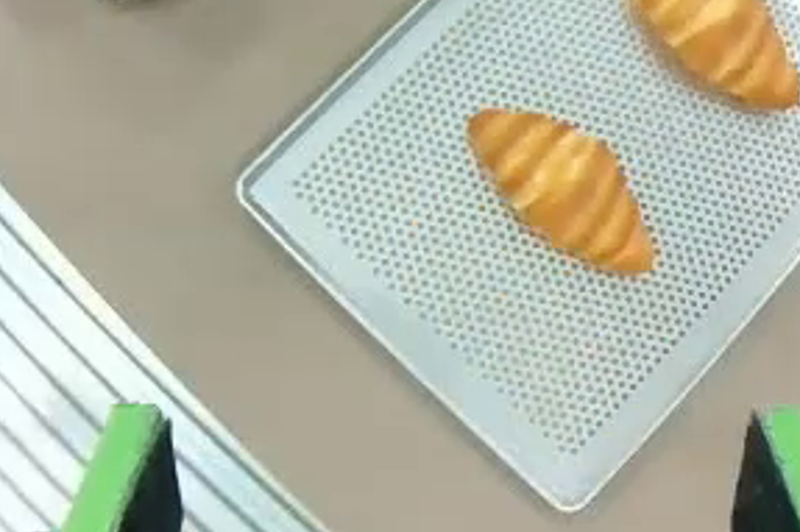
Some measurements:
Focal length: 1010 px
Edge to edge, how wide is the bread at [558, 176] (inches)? Approximately 2.7 in.
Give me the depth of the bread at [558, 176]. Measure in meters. Approximately 0.615 m.
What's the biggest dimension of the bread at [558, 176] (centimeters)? Approximately 13.3 cm.
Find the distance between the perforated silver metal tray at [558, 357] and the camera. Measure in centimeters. Approximately 64.4 cm.
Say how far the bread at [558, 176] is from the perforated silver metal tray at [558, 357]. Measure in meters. Approximately 0.123 m.
